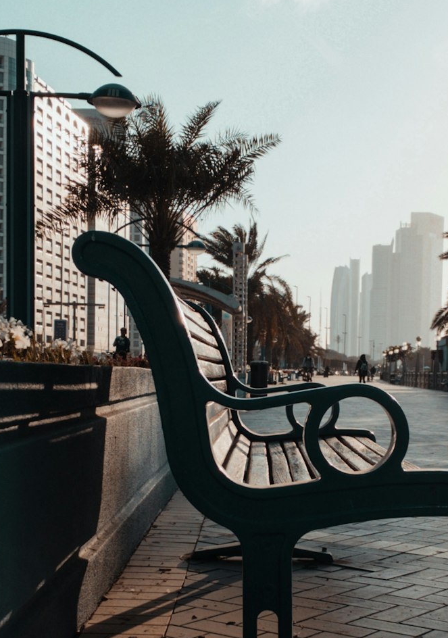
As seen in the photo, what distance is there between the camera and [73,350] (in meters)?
4.96

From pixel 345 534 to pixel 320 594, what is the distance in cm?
185

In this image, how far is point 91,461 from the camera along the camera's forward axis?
3656mm

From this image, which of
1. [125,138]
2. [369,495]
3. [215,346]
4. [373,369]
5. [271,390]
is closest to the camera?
[369,495]

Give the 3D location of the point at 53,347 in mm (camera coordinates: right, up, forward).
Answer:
(-803, -136, 4531)

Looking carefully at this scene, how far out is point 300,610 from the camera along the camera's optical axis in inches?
153

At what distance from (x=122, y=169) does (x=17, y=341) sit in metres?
16.2

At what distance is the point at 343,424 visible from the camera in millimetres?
15459

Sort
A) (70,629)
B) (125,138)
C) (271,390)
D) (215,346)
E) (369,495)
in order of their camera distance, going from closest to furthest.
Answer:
(369,495), (70,629), (271,390), (215,346), (125,138)

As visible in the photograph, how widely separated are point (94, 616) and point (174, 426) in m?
1.43

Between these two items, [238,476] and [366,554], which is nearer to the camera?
[238,476]

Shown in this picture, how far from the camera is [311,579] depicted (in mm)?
4496

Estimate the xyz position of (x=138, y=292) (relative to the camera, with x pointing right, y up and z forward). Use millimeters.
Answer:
(-234, 73, 2650)

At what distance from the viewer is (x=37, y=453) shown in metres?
2.76

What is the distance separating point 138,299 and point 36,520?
0.71 meters

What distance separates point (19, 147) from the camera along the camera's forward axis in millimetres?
9784

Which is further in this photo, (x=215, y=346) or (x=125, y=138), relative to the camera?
(x=125, y=138)

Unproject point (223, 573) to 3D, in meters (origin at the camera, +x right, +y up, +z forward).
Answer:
(0.00, -1.24, 4.62)

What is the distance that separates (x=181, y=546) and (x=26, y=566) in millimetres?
2744

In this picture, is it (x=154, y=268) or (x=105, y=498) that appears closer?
(x=154, y=268)

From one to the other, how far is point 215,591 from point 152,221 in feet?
54.6

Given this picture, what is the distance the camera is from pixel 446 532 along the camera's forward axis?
6.08 meters

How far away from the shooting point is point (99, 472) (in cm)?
385
